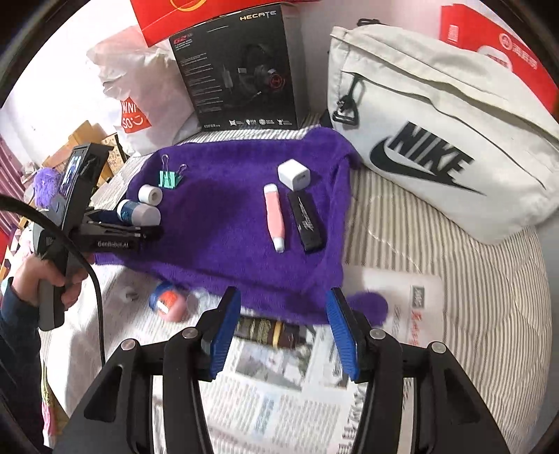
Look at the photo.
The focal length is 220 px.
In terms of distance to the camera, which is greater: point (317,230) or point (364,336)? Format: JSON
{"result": "point (317,230)"}
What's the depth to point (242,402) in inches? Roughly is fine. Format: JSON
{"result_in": 6}
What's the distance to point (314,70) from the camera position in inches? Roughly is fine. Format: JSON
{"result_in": 12}
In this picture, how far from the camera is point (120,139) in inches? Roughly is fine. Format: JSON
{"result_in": 15}
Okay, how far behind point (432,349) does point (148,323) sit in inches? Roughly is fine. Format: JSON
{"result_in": 5}
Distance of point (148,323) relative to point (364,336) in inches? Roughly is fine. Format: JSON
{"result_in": 9}
